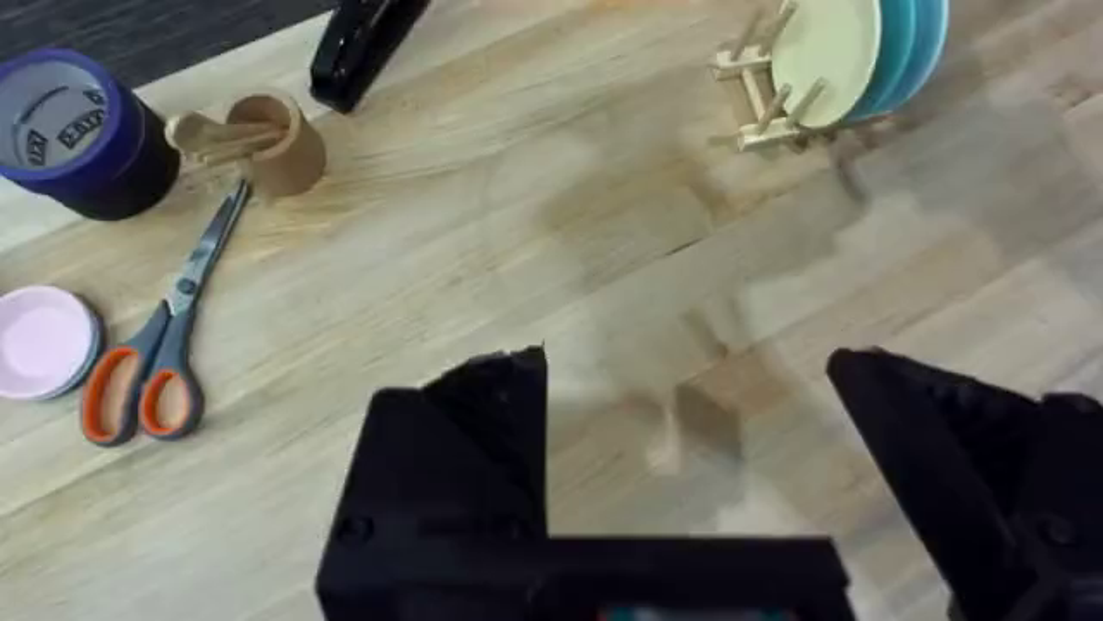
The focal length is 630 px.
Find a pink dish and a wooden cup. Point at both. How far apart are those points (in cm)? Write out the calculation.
Pink dish: at (43, 337), depth ~ 44.1 cm
Wooden cup: at (271, 154), depth ~ 43.0 cm
Difference across the image ~ 20.7 cm
Depth difference = 44.1 - 43.0 = 1.1 cm
Straight-line distance = sqrt(difference across the image**2 + depth difference**2) = sqrt(20.7**2 + 1.1**2) = 20.7 cm
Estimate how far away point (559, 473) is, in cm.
44.3
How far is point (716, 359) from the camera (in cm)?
46.7
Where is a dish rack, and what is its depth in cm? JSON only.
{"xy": [759, 95], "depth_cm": 51.3}
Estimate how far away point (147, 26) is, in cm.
140.3
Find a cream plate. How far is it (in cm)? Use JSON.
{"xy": [824, 61], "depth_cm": 44.8}
